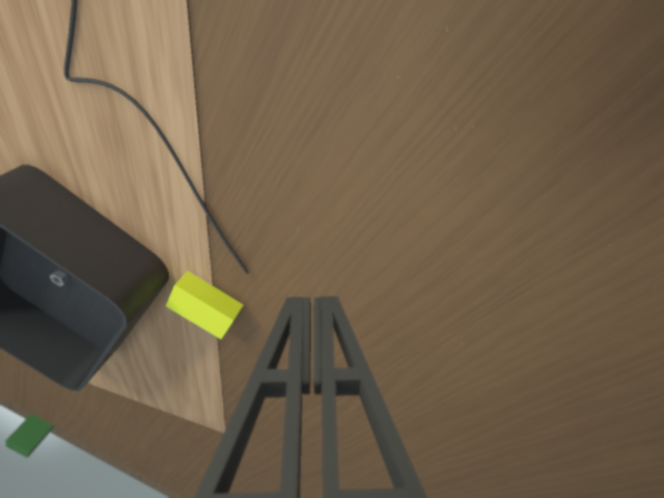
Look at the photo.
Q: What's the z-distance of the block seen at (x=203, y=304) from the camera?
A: The depth is 15.3 in.
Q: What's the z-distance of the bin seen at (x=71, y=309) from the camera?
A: The depth is 20.1 in.
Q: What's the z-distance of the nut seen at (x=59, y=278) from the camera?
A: The depth is 17.9 in.
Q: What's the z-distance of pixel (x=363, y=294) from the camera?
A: The depth is 13.9 in.
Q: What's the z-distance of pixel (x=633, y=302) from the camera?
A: The depth is 11.2 in.
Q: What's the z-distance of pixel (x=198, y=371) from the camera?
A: The depth is 20.4 in.
